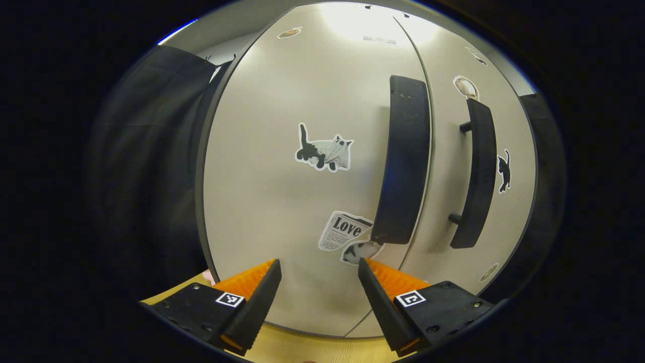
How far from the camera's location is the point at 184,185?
61.2cm

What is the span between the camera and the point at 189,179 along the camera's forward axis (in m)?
0.640

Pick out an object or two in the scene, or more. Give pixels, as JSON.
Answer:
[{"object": "pale cabinet", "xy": [302, 201]}, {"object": "black handle", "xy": [402, 161]}, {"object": "cat sticker", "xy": [324, 153]}]
